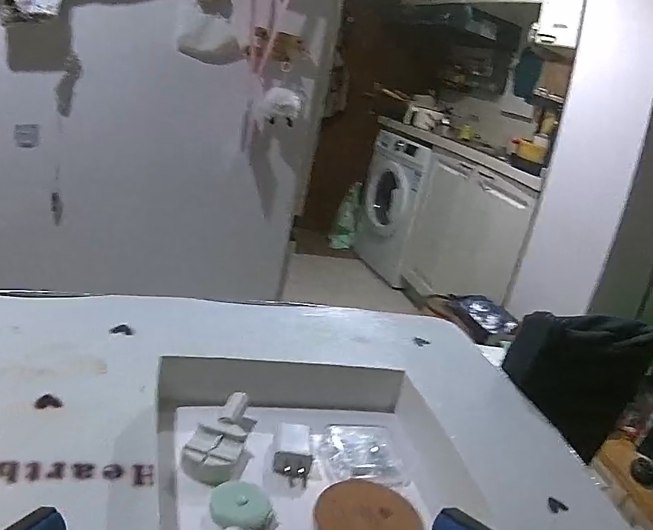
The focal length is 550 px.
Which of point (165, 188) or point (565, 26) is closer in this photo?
point (165, 188)

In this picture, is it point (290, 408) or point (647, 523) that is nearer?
point (290, 408)

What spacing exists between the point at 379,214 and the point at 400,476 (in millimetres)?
2813

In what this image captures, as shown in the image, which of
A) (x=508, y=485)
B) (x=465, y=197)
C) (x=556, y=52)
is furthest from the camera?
(x=465, y=197)

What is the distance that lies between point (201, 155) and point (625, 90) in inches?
55.24

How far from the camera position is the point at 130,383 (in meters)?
0.550

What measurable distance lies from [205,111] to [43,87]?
0.379 metres

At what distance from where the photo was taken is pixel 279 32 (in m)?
1.210

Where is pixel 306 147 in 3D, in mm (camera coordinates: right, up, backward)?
(-43, 291, -1351)

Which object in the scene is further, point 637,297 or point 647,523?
point 637,297

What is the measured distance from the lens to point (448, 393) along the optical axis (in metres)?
0.678

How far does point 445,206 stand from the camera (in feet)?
8.842

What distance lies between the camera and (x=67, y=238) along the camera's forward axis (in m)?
1.238

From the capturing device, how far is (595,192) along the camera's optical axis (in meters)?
1.764

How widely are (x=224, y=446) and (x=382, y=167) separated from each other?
9.670 ft

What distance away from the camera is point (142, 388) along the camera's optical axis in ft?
1.783

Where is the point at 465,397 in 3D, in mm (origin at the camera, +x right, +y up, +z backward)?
(179, -162, -678)

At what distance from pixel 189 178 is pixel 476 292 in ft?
4.991

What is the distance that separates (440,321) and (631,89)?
1326 mm

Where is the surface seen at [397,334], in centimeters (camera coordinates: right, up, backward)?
(10.5, -9.9, -80.6)

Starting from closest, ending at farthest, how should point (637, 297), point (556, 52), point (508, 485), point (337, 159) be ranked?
point (508, 485)
point (637, 297)
point (556, 52)
point (337, 159)

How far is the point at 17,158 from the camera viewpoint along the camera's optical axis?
113.3 cm

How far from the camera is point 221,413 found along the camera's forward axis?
19.42 inches
